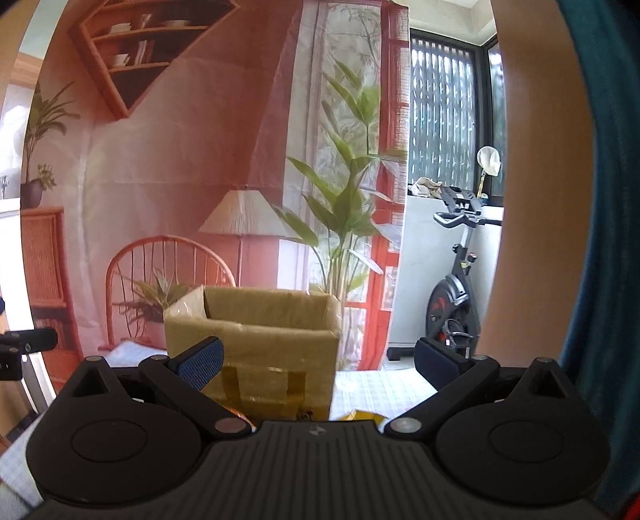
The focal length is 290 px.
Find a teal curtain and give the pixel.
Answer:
(607,199)

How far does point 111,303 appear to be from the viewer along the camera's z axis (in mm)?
733

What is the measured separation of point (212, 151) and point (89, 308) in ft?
1.939

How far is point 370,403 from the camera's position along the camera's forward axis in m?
0.608

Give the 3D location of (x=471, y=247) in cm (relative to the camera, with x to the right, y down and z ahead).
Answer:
(85.6, -10.5, 149.6)

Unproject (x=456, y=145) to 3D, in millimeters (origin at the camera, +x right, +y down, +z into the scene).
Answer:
(1038, -892, 1918)

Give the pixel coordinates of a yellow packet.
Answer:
(357, 415)

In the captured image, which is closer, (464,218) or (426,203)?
(464,218)

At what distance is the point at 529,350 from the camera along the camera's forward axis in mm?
479

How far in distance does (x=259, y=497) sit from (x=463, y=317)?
1.554m

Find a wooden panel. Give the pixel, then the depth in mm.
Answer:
(537, 180), 478 mm

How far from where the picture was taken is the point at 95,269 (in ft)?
2.294

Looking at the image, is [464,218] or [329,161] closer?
[329,161]

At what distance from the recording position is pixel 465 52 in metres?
1.674

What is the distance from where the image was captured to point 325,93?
770mm

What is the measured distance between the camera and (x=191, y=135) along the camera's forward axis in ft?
2.290

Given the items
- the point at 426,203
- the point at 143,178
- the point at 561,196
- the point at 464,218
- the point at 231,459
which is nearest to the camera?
the point at 231,459

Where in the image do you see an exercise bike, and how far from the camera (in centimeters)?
(456, 295), 142.6 centimeters

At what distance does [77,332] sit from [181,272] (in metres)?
0.428

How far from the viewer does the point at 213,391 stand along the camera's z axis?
47.3 centimetres

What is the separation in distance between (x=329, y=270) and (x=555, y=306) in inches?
24.31
